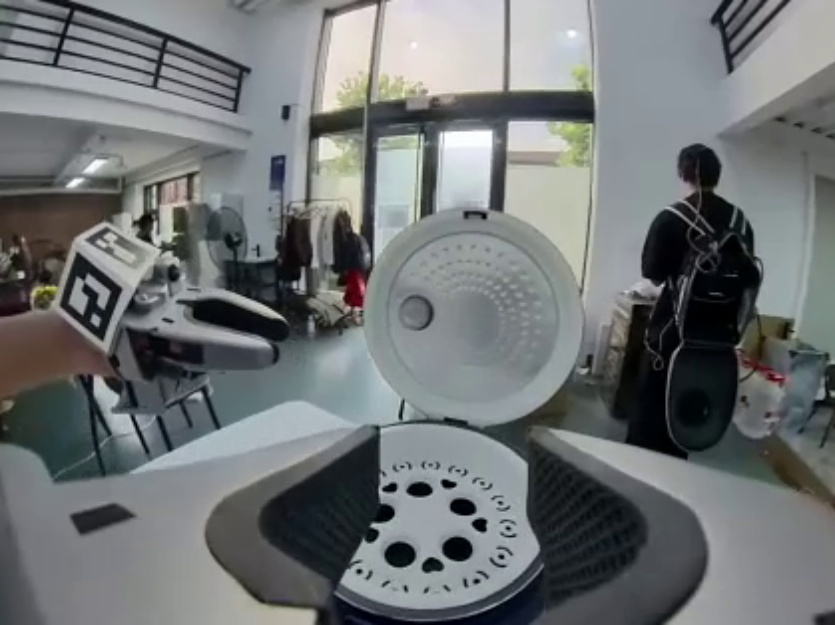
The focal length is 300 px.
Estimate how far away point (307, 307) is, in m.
3.336
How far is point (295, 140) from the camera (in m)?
3.451
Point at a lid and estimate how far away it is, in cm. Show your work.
Position in the image: (473, 303)
Endpoints: (368, 295), (581, 336)
Apparent size = √((581 - 368)² + (336 - 295)²) = 217 px
Actual size ≈ 26.6 cm
Depth = focal length × actual size / apparent size = 300 × 26.6 / 217 = 36.8 cm
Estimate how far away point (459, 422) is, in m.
0.361
